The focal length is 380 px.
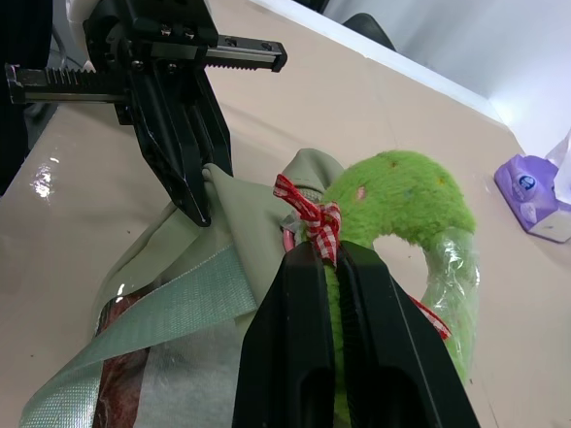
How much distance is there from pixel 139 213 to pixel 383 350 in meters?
0.256

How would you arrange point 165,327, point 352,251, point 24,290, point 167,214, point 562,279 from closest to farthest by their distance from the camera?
point 352,251 < point 165,327 < point 167,214 < point 24,290 < point 562,279

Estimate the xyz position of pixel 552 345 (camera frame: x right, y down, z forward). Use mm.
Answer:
(285, 140, 410)

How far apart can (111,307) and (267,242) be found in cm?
13.6

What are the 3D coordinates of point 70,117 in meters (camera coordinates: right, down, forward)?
(-0.175, -0.078, 0.315)

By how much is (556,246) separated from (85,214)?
0.625 m

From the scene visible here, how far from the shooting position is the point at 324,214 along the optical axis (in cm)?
9.4

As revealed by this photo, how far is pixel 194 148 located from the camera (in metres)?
0.154

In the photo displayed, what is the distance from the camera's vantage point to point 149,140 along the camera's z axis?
15.2 centimetres

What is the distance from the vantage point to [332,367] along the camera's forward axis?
60 mm

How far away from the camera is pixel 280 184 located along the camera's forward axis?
104 millimetres

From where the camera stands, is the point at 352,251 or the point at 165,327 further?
the point at 165,327

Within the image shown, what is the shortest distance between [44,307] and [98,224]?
6.6 cm

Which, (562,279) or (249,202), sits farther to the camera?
(562,279)

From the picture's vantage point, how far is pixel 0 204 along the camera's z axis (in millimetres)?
248

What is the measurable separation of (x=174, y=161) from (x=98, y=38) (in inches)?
2.80

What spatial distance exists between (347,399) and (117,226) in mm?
238

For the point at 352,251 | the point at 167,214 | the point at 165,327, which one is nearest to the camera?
the point at 352,251

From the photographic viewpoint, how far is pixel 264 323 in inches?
2.76

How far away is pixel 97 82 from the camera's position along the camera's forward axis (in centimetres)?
16.1

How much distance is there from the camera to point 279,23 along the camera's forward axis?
24.69 inches

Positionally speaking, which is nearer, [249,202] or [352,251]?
[352,251]

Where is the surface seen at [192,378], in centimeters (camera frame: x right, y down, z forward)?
(-5.1, 9.1, 21.4)
